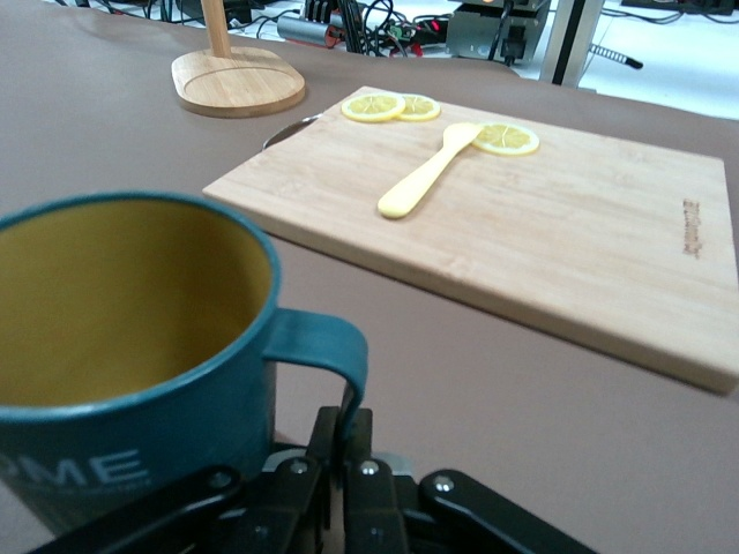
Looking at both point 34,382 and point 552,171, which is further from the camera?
point 552,171

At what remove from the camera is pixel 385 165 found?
339 mm

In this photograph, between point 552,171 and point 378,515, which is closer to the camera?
point 378,515

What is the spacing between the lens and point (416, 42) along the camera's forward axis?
0.653 m

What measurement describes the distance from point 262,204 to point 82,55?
1.641 feet

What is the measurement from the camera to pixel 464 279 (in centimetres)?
24.7

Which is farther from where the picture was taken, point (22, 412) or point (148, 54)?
point (148, 54)

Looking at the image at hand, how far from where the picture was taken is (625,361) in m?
0.225

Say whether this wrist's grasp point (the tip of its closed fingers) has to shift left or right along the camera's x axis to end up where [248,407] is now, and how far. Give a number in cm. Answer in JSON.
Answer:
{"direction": "left", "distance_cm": 2.1}

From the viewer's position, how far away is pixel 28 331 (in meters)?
0.128

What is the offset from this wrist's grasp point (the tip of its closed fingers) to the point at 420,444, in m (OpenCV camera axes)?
(0.031, 0.007, 0.026)

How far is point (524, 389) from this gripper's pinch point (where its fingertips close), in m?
0.096

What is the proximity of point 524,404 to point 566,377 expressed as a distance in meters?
0.029

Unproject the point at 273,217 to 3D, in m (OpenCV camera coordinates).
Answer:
(-0.065, -0.042, 0.290)

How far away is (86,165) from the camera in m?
0.368

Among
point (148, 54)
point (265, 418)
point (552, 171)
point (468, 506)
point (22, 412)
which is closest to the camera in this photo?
point (22, 412)

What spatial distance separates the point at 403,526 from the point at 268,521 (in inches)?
1.10

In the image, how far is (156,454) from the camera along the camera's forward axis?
9.7 centimetres

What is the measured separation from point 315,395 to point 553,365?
11.8 centimetres

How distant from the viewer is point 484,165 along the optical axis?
340 millimetres

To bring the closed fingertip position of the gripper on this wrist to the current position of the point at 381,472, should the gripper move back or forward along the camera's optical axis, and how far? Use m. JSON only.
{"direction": "back", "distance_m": 0.046}

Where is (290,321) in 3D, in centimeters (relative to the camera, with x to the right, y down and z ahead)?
(-2.2, 1.1, 11.9)

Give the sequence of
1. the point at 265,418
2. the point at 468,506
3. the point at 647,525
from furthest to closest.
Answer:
the point at 647,525 > the point at 265,418 > the point at 468,506

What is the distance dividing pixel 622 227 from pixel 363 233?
6.54 inches

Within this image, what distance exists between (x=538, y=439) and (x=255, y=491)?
13.0 centimetres

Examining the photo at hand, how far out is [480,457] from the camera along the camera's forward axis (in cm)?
18.7

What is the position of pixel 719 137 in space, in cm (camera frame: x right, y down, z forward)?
(32.7, -13.6, 41.8)
